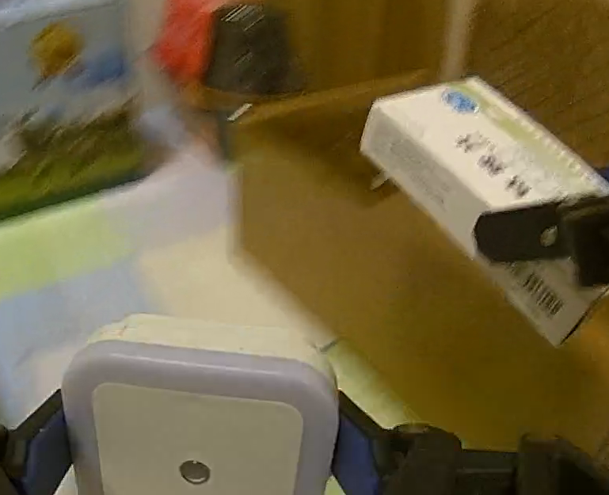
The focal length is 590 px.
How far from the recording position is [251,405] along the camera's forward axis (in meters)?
0.11

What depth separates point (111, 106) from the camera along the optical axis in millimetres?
529

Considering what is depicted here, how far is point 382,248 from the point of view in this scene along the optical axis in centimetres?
35.0

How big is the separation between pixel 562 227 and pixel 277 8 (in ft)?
1.58

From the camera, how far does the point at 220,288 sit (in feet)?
1.55

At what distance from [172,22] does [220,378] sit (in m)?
0.58

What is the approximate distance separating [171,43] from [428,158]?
460 mm

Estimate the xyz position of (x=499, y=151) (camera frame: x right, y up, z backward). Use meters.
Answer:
(0.082, 0.039, -0.234)

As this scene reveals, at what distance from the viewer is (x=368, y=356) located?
40.1cm

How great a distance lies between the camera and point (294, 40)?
23.07 inches

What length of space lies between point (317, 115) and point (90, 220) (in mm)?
236

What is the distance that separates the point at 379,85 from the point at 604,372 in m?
0.34

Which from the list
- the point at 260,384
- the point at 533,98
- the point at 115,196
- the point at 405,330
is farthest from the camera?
the point at 533,98

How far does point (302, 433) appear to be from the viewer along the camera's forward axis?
114mm

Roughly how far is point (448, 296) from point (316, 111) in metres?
0.22

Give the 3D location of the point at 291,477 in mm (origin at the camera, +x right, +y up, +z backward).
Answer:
(-2, -48, -117)

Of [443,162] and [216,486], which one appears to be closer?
[216,486]

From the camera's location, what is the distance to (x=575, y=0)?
0.79 meters

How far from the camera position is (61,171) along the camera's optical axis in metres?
0.53

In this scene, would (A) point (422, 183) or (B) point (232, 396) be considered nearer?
(B) point (232, 396)

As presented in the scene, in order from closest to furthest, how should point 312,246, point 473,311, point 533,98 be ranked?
point 473,311
point 312,246
point 533,98

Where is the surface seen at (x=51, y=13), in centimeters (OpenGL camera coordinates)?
(-21.0, 20.4, -44.8)

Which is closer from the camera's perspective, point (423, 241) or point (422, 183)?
point (422, 183)
